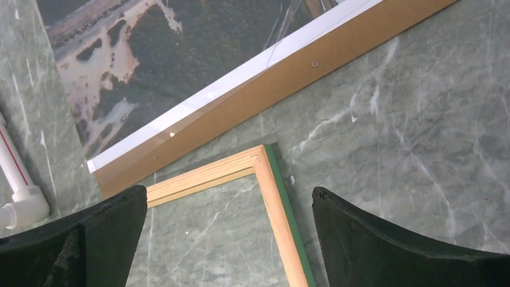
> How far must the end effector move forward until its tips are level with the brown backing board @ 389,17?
13.1 cm
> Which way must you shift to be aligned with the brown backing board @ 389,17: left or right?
Right
